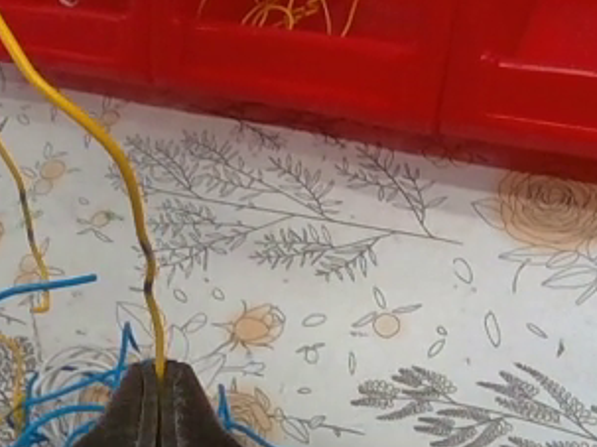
From this vantage point, how far off is the surface at (x=71, y=434)? I need it in centimeters. A rough figure will do.
Answer:
28
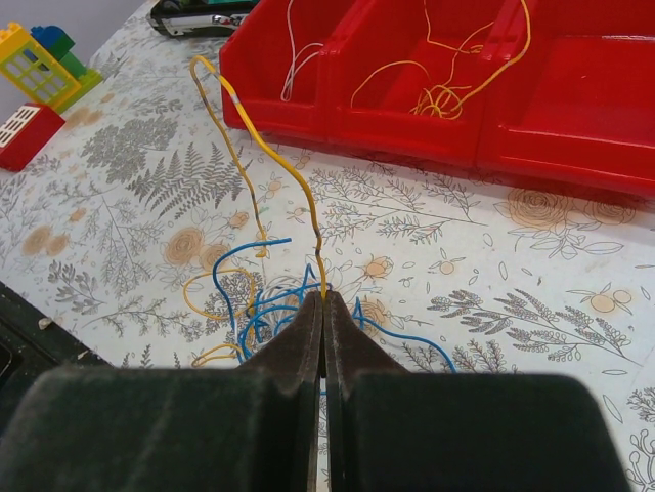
From this vantage point, how far off is the surface at (x=554, y=362)? I need it in centimeters. A rough figure will do.
Answer:
22
